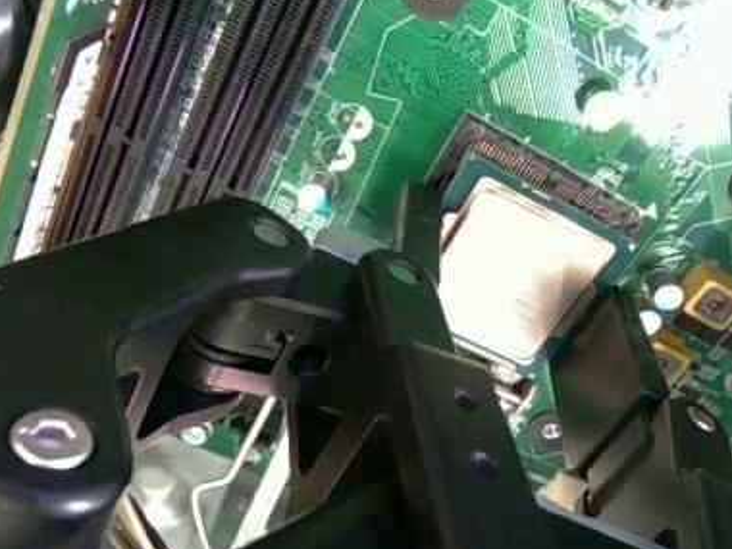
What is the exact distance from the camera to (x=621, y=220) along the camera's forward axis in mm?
153

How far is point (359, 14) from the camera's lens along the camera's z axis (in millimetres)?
142

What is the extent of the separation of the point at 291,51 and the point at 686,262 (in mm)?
91

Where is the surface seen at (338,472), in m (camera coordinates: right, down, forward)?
(-0.003, 0.025, 0.096)

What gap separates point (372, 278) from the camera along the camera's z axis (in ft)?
0.361

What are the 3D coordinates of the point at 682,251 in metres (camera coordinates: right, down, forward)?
(0.067, -0.005, 0.157)

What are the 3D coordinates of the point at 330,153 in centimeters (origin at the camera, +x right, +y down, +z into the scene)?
(-0.7, -2.4, 15.5)

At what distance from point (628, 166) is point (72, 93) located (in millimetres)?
102

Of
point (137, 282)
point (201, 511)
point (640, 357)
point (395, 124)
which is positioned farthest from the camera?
point (201, 511)

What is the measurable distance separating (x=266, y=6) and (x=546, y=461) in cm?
12.5

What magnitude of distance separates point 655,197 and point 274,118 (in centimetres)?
7.7

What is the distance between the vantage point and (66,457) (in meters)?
0.066

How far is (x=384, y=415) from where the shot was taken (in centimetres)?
8.8

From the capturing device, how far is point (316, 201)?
0.152 meters

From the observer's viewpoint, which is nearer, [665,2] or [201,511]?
[665,2]

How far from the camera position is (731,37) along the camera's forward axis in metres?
0.135

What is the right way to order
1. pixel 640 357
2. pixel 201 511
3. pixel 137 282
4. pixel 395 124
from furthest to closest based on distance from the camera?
1. pixel 201 511
2. pixel 395 124
3. pixel 640 357
4. pixel 137 282

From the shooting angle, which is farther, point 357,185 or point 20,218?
point 357,185

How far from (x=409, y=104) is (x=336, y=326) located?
0.056 meters

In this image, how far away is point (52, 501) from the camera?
62mm

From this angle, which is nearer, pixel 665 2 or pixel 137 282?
pixel 137 282

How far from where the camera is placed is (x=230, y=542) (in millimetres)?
190

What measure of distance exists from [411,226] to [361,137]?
1.03 inches
